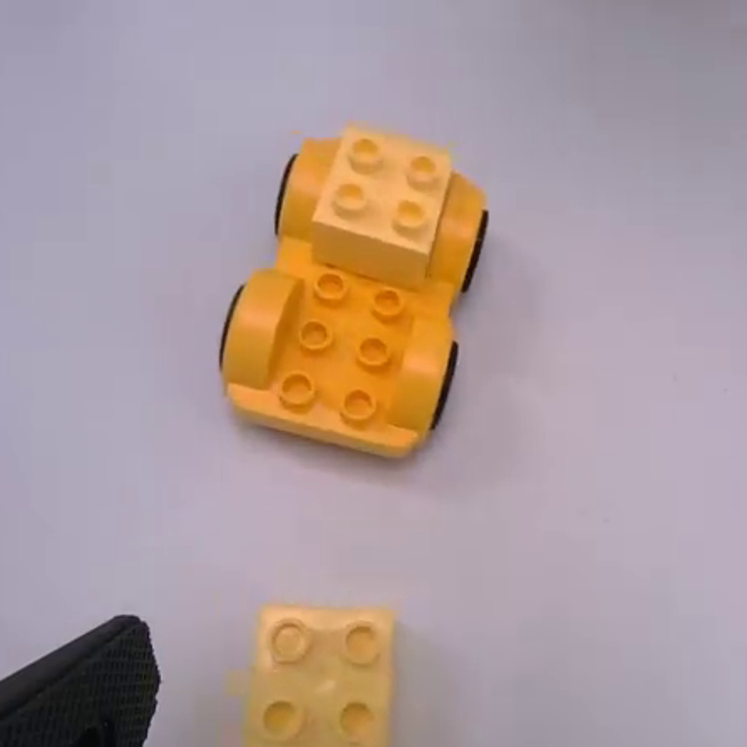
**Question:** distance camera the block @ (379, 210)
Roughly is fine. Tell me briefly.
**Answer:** Depth: 18 centimeters.

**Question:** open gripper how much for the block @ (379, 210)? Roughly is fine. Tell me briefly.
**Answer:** Probably around 3 centimeters.

